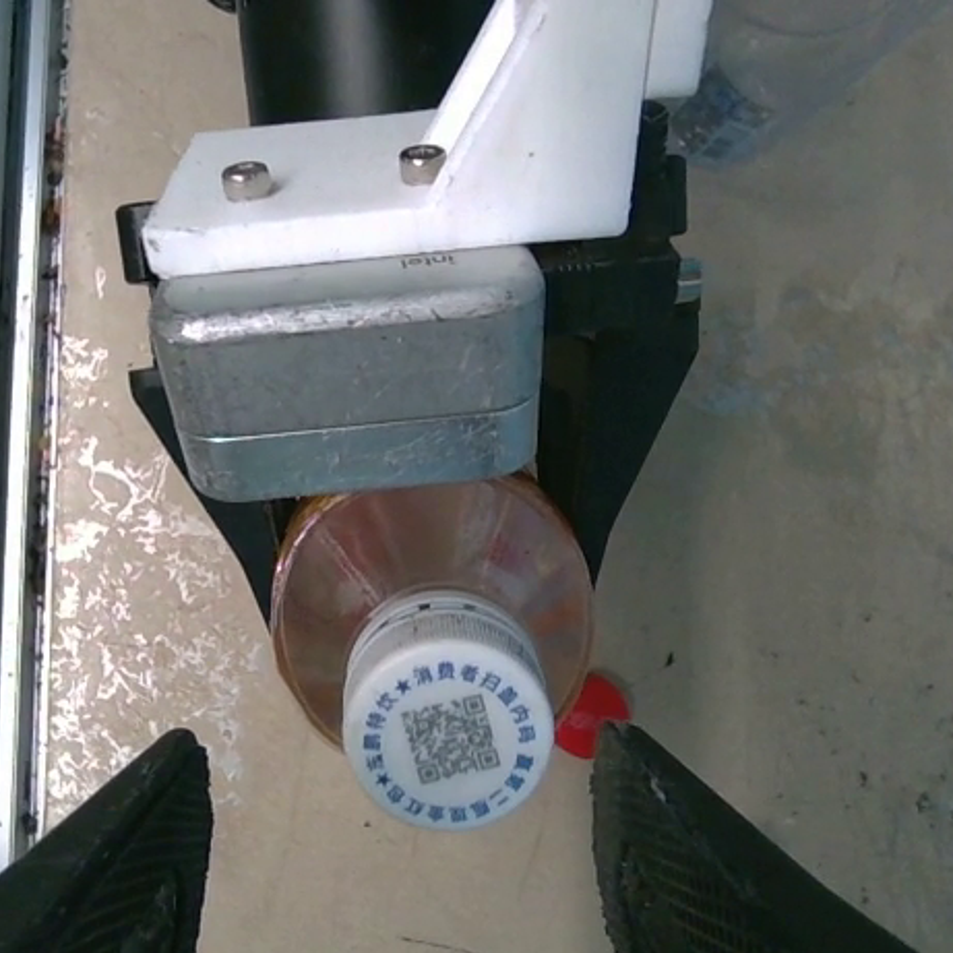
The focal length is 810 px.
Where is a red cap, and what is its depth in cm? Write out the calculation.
Pixel: (602, 701)
Endpoints: (575, 754), (615, 686)
Span in the image = √((615 − 575)² + (754 − 686)²) = 79 px
Actual span ≈ 2.9 cm
Distance from the camera = focal length × actual span ÷ span in the image = 810 × 2.9 ÷ 79 = 29.7 cm
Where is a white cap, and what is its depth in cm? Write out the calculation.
Pixel: (445, 703)
Endpoints: (448, 592), (448, 829)
Span in the image = 829 − 592 = 237 px
Actual span ≈ 3.3 cm
Distance from the camera = focal length × actual span ÷ span in the image = 810 × 3.3 ÷ 237 = 11.3 cm
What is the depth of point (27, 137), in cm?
30.5
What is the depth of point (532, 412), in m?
0.089
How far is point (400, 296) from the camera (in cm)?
7.9
